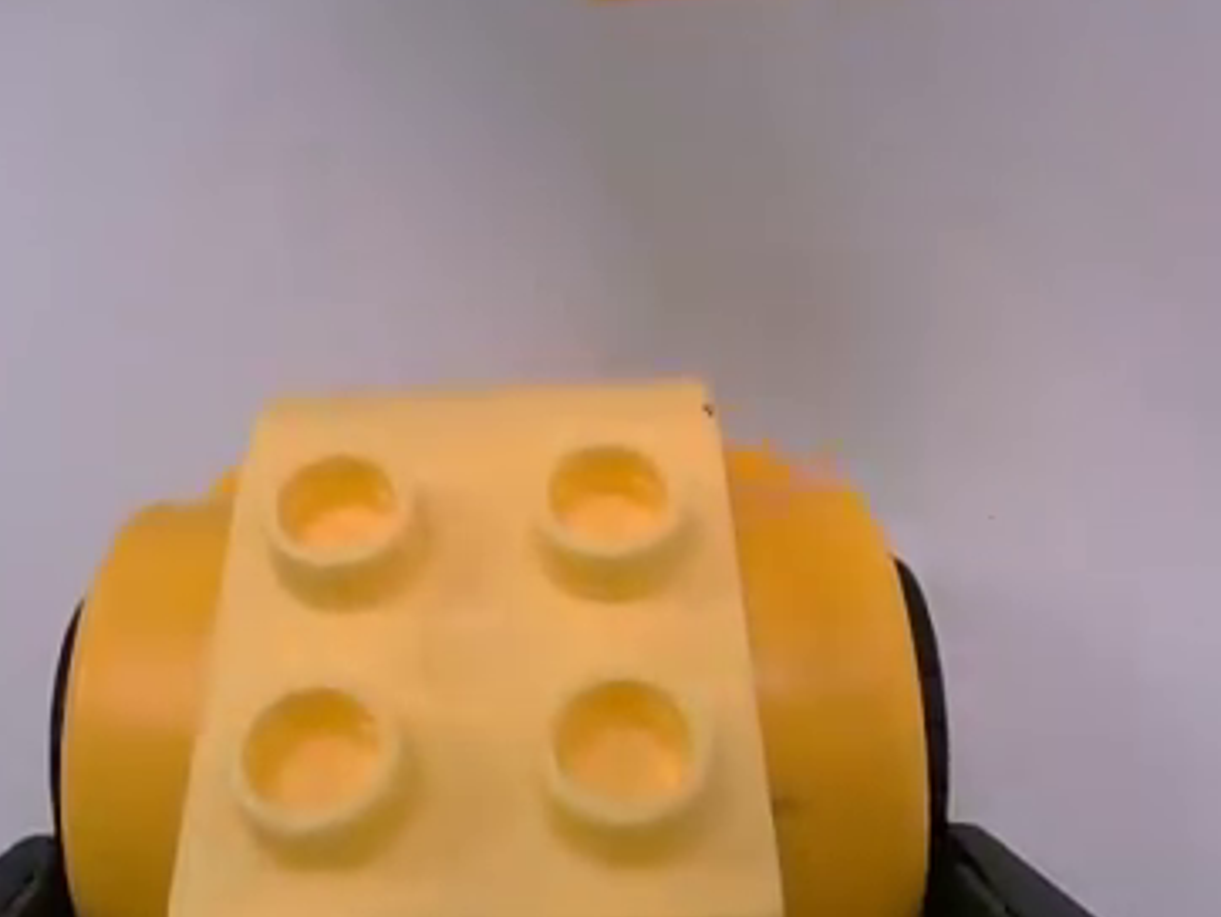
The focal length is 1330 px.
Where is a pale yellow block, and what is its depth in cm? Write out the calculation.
Pixel: (480, 716)
Endpoints: (211, 665), (747, 652)
Apparent size = √((747 - 211)² + (665 - 652)²) = 536 px
Actual size ≈ 3.1 cm
Depth = focal length × actual size / apparent size = 1330 × 3.1 / 536 = 7.7 cm
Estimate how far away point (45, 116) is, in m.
0.180
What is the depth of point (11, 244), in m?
0.164
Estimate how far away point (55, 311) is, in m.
0.155
